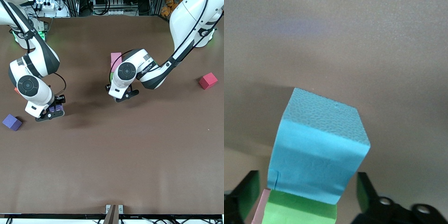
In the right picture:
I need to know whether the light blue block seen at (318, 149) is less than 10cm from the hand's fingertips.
yes

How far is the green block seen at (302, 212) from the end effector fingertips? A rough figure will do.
3cm in a straight line.

